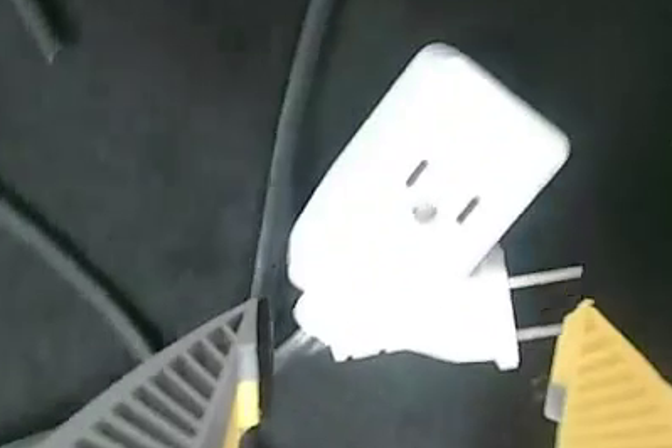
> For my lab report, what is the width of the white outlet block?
The white outlet block: about 34 mm.
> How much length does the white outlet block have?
49 mm end to end.
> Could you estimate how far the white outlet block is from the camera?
Its depth is about 145 mm.
